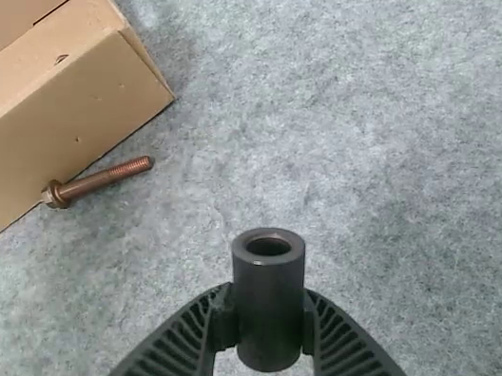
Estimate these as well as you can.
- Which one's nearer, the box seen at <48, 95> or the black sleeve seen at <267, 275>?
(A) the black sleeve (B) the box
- (A)
